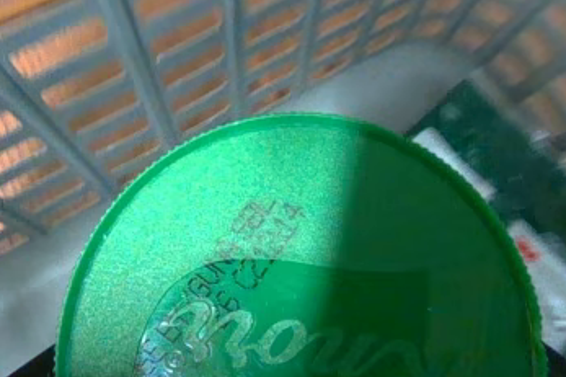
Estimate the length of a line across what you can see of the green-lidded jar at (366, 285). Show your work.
Real span: about 6.0 cm
Edge pixels: (70, 285), (530, 285)
Apparent span = 530 - 70 = 460 px
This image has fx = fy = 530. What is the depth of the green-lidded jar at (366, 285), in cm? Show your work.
Depth = focal length * real span / apparent span = 530 * 6.0 / 460 = 6.9 cm
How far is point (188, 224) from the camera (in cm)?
7.2
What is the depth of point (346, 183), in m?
0.071
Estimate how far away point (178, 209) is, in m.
0.072
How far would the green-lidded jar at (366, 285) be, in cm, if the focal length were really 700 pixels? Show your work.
Depth = focal length * real span / apparent span = 700 * 6.0 / 460 = 9.1 cm
